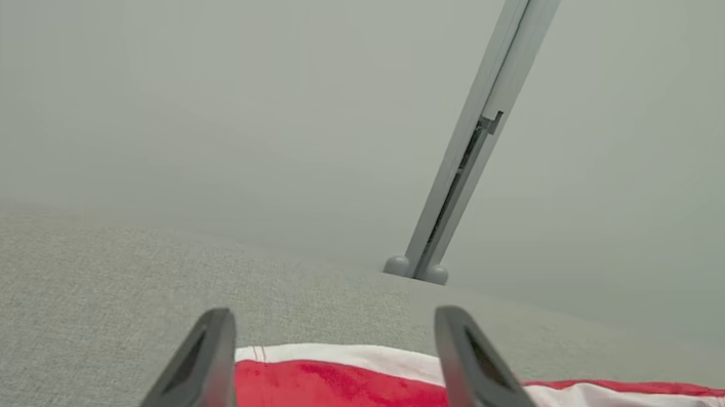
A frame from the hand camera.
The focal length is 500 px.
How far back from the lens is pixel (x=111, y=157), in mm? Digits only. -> 721
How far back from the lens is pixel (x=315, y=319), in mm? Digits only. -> 372
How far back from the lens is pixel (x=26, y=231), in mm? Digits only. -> 388
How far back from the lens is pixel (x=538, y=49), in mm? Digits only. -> 730
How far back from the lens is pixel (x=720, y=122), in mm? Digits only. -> 799
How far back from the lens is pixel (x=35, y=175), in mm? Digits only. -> 717
